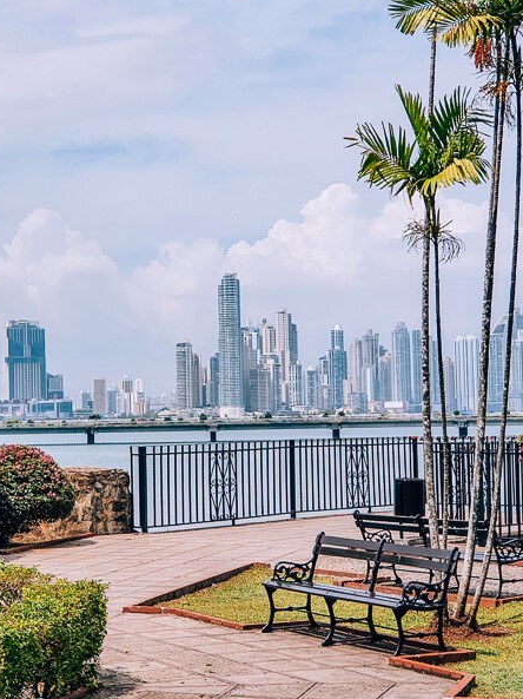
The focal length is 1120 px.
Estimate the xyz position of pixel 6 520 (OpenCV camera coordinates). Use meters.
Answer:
(-3.27, 2.19, 14.35)

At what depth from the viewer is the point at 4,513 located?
1432 cm

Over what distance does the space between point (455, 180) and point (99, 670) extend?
4.55m

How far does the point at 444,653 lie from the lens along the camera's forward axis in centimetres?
786

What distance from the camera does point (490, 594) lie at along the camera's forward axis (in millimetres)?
10667

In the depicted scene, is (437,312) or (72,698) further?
(437,312)

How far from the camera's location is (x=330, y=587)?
8994 millimetres

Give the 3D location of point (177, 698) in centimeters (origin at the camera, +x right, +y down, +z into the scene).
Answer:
(-52, 214, 686)

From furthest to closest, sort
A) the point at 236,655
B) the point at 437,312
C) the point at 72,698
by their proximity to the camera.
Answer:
the point at 437,312 > the point at 236,655 > the point at 72,698

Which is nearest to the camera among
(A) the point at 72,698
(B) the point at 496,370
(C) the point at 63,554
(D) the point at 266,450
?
(A) the point at 72,698

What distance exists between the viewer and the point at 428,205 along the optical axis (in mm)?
9350

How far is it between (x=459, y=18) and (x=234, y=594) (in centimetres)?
579

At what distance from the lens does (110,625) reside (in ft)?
30.5

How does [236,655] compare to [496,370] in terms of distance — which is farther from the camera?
[496,370]

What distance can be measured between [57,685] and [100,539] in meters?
9.19

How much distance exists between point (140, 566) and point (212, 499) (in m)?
5.73

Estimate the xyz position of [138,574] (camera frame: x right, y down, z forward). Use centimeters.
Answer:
(-134, 246, 1221)

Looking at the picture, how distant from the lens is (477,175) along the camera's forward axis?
8.83 metres

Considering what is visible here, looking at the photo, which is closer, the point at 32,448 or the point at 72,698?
the point at 72,698

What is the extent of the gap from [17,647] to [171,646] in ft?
8.03

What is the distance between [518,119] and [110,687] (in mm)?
5412

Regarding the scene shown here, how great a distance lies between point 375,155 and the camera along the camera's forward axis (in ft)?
30.2

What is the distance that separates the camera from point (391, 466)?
22.6 m
